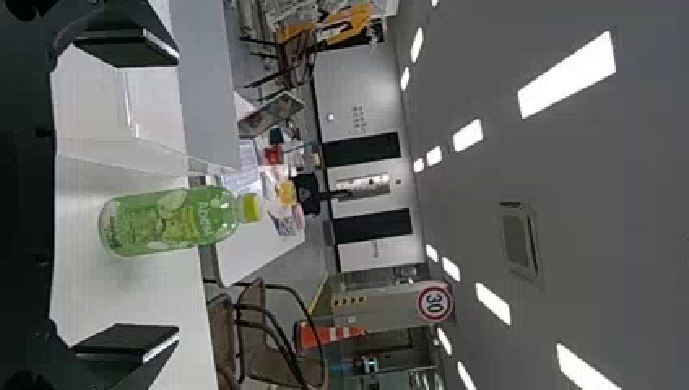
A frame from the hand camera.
Q1. Depth estimate for the spot at pixel (359, 220), please.
A1. About 7.50 m

Q2. Compute the norm of the vector from the spot at pixel (337, 116) to the spot at pixel (350, 210).
A2. About 2.01 m

Q3. Under 3.3 m from the camera, the spot at pixel (361, 127)?
A3. No

Q4. From the spot at pixel (379, 225), how far is the spot at pixel (376, 182)?
A4. About 0.90 m

Q5. In this image, is the spot at pixel (376, 182) over 3 m away from the camera?
A5. Yes

Q6. Please report the distance between the lens and the spot at pixel (368, 205).
A6. About 7.54 m

